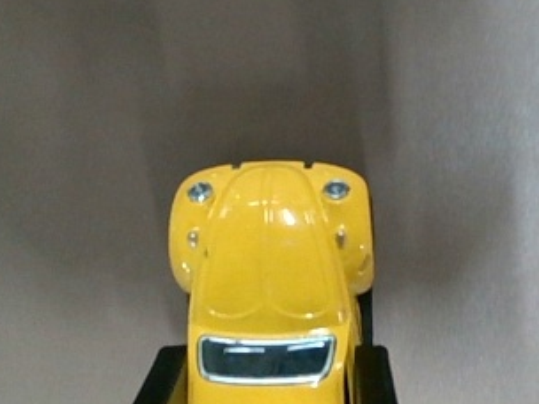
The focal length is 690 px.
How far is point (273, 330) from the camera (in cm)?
13.8
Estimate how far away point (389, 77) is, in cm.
15.8
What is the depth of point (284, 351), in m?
0.136
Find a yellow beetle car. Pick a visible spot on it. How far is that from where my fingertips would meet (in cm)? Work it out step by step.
Where the fingertips would meet: at (274, 378), depth ≈ 16.4 cm
Yellow beetle car: at (270, 236), depth ≈ 14.3 cm
Forward = object depth - fingertip depth = 14.3 - 16.4 = -2.1 cm
Right of the fingertips ≈ 0.0 cm
Down from the fingertips ≈ -3.7 cm
Straight-line distance = sqrt(forward^2 + right^2 + down^2) = sqrt((-2.1)^2 + 0.0^2 + (-3.7)^2) = 4.3 cm
